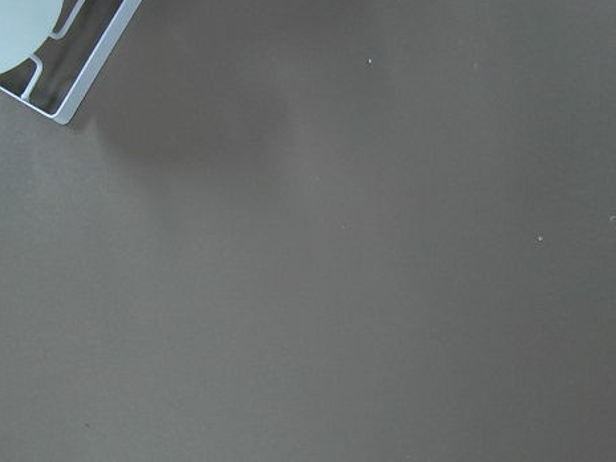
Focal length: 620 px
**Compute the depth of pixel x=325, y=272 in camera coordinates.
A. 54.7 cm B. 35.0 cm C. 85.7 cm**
B

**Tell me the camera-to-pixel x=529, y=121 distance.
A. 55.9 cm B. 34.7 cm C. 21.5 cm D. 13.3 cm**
B

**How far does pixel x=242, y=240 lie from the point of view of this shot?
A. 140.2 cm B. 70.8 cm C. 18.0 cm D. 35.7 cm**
D

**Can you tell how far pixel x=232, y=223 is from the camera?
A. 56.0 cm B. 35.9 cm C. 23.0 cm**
B

